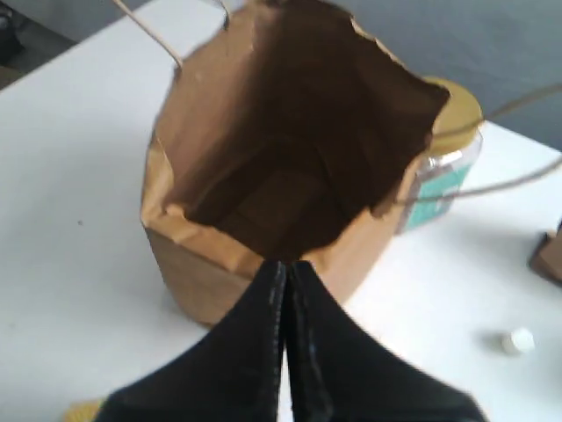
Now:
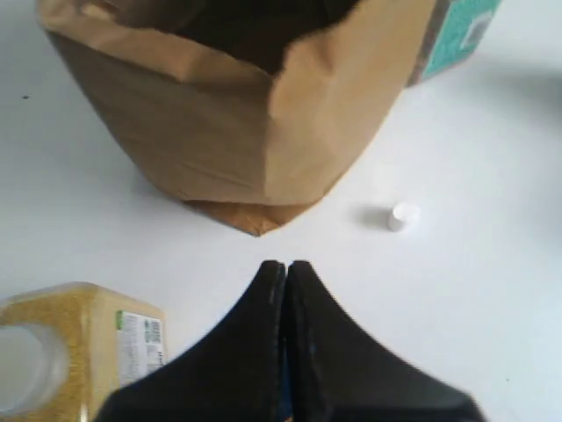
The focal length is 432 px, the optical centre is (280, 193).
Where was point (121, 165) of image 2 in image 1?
[153, 287]
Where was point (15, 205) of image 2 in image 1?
[60, 316]
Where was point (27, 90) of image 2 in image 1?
[82, 217]
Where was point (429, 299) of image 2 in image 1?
out of view
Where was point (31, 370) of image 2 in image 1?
out of view
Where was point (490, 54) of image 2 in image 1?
[460, 214]
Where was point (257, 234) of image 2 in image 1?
hidden
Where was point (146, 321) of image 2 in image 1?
out of view
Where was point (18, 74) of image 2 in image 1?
[76, 202]
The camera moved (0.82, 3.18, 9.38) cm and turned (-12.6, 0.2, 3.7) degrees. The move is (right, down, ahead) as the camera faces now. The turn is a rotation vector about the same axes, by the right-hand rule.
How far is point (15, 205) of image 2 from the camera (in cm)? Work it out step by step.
Same point in image 1: (60, 316)
Lens distortion: small
With the camera's turn undone = (60, 316) rotated by (12.6, -0.2, -3.7) degrees = (72, 231)
Disparity in x = 72 − 15 = 57 px
Pixels from centre = 72 − 280 = -208 px
Depth = (focal length × move right − pixels from centre × move ahead) ÷ disparity = (432 × 0.82 − (-208) × 9.38) ÷ 57 = (354.24 − (-1951.04)) ÷ 57 = 2305.28 ÷ 57 = 40.4 cm
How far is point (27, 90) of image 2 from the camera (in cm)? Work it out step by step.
Same point in image 1: (82, 217)
Lens distortion: small
With the camera's turn undone = (82, 217) rotated by (12.6, -0.2, -3.7) degrees = (77, 134)
Disparity in x = 77 − 27 = 50 px
Pixels from centre = 77 − 280 = -203 px
Depth = (focal length × move right − pixels from centre × move ahead) ÷ disparity = (432 × 0.82 − (-203) × 9.38) ÷ 50 = (354.24 − (-1904.14)) ÷ 50 = 2258.38 ÷ 50 = 45.2 cm
